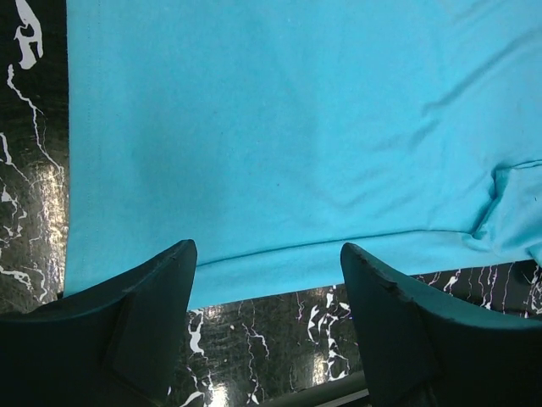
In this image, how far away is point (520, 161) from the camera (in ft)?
1.219

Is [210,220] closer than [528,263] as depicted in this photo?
Yes

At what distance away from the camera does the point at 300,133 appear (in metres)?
0.266

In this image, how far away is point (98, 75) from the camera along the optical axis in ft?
0.679

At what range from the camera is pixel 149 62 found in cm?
21.7

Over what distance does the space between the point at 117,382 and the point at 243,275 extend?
0.189 m

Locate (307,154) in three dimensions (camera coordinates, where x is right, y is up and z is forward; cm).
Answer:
(2.9, 4.3, 27.1)

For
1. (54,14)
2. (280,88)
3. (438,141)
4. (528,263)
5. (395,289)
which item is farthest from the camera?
(528,263)

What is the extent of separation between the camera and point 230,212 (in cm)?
25.4

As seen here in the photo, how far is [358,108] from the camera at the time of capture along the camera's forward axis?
282 mm

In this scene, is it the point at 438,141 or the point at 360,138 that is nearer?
the point at 360,138

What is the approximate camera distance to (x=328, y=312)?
1.012ft

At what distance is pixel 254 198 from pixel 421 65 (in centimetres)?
19.8

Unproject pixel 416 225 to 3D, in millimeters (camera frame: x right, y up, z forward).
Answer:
(144, -19, 328)

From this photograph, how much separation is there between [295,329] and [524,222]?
29.7cm

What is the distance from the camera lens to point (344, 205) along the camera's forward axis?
0.958 ft

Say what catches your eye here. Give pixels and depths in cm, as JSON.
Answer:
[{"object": "cyan cloth", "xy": [280, 127], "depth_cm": 25.9}]

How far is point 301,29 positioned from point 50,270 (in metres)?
0.249
